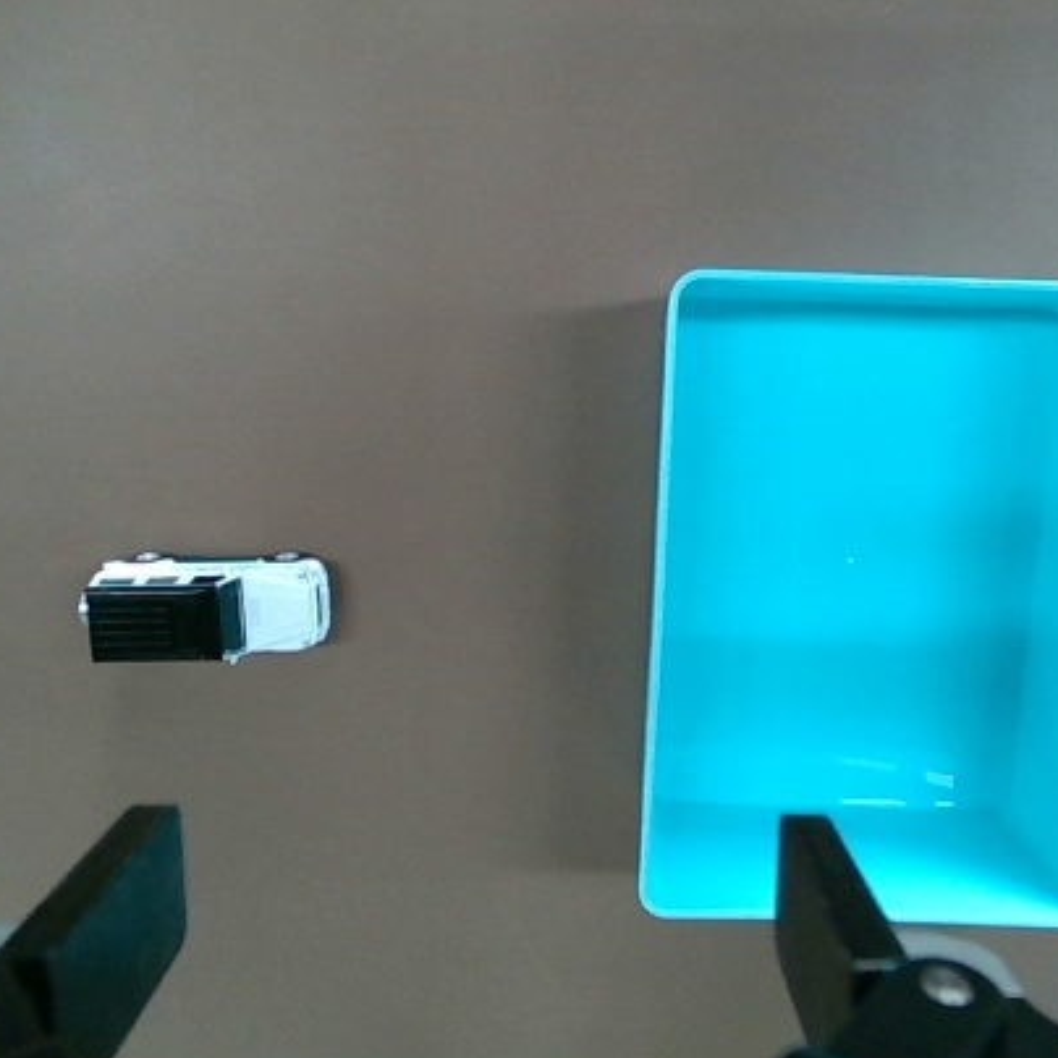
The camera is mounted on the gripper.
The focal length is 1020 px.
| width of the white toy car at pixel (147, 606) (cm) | 5.5 |
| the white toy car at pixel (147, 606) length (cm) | 12.9 |
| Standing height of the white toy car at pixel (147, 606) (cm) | 5.2 |
